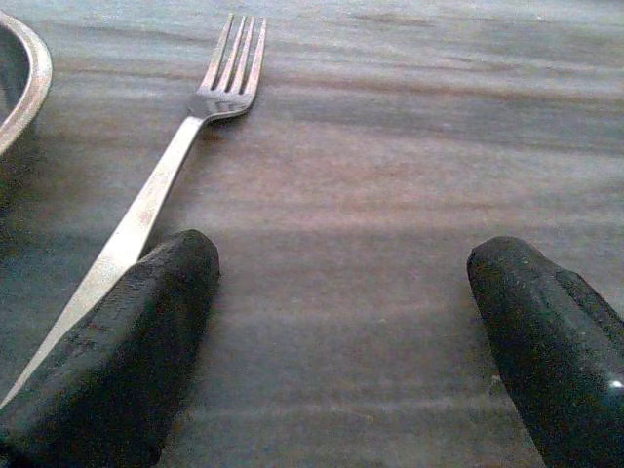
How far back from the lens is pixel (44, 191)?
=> 4.5in
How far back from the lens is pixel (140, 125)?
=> 5.4in
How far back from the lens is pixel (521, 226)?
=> 4.7in
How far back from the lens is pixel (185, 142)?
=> 4.9in
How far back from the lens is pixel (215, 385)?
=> 3.3in
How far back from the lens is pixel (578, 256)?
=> 4.5in
